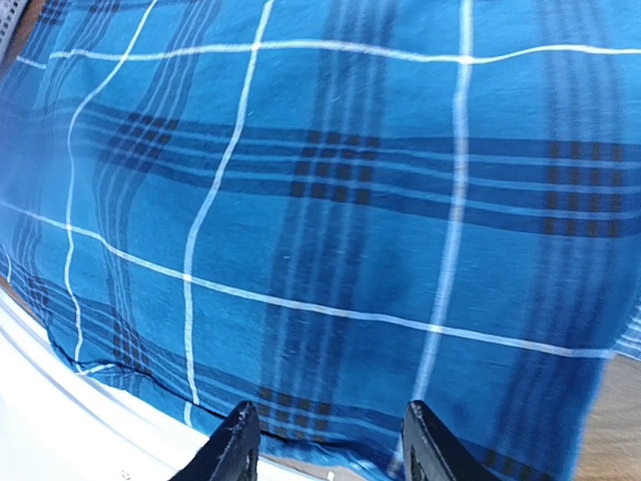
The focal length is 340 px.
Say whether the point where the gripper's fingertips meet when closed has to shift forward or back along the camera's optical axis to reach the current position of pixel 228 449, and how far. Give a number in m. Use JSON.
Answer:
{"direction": "back", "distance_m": 0.026}

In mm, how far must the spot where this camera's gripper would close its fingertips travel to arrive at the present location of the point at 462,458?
44

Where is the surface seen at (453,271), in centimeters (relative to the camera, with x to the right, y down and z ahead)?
(4.9, 1.2, 12.3)

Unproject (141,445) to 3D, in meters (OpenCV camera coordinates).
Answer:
(-0.124, 0.139, 0.176)

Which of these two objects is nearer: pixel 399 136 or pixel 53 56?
pixel 399 136

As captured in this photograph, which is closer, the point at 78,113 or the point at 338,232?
the point at 338,232

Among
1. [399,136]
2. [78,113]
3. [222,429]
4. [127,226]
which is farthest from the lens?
[78,113]

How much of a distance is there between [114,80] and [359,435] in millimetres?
256

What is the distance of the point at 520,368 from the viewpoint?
11.3 cm

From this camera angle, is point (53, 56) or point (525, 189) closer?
point (525, 189)

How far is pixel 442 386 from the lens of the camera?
123 millimetres

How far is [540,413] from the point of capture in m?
0.108

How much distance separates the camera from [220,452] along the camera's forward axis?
64 millimetres

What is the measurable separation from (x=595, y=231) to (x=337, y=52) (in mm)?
136

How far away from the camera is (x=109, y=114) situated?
180 millimetres

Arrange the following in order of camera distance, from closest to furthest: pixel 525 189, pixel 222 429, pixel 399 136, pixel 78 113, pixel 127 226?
1. pixel 222 429
2. pixel 525 189
3. pixel 399 136
4. pixel 127 226
5. pixel 78 113

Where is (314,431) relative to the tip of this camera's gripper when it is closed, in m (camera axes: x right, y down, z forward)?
(-0.007, 0.036, 0.049)

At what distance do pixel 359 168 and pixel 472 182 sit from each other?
0.151 feet

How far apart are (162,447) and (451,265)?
0.202 m

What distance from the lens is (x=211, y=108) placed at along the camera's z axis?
0.525 ft

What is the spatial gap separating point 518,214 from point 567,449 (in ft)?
0.353

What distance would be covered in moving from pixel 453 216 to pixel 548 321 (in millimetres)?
57

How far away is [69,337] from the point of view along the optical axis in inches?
7.34

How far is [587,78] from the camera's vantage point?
0.099 meters

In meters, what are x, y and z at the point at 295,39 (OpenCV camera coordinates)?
(-0.015, -0.098, 0.148)

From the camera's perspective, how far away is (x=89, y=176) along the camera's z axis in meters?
0.174

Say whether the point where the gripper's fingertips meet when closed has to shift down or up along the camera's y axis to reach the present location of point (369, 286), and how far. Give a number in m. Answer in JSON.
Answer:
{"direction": "up", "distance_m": 0.036}
